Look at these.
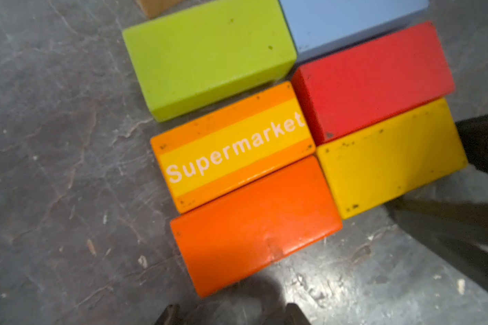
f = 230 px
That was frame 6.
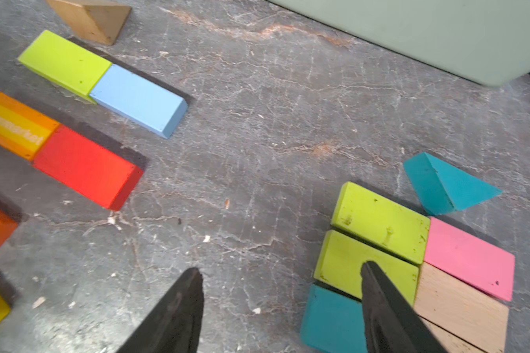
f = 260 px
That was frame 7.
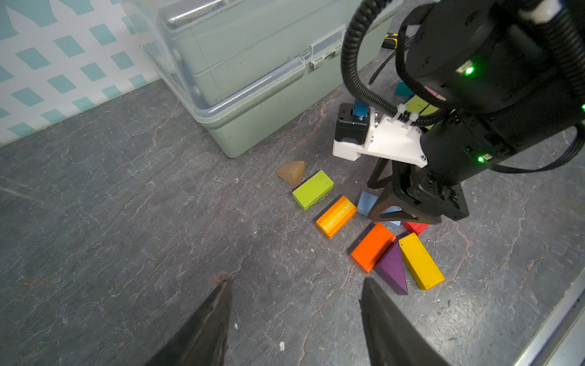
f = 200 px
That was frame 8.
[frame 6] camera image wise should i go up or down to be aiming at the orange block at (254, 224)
up
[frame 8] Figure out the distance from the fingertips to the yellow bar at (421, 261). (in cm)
23cm
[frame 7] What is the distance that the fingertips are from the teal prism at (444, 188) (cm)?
13cm
